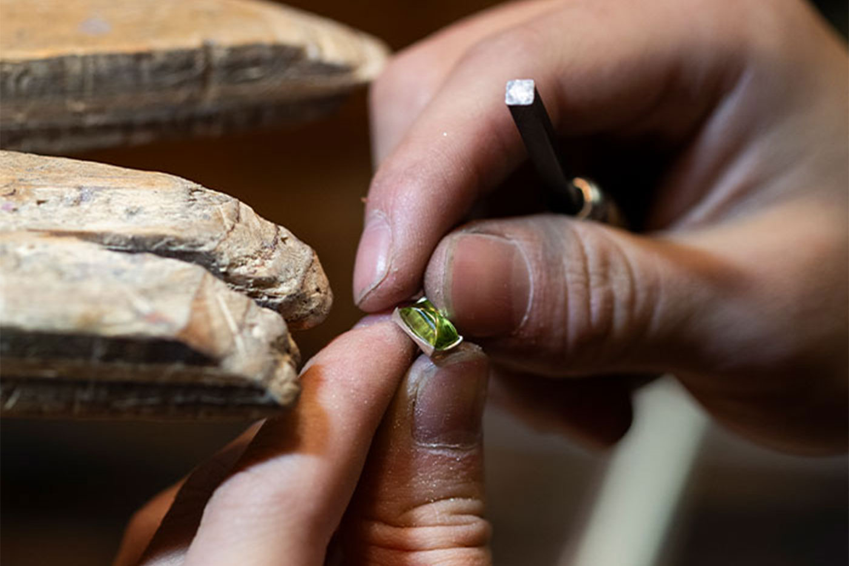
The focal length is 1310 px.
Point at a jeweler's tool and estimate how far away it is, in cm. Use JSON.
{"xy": [552, 159], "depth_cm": 21.4}
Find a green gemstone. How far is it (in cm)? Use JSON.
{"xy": [430, 324], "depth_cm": 19.2}
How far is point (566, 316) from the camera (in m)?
0.216
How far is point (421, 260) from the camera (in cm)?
20.0
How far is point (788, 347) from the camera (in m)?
0.236
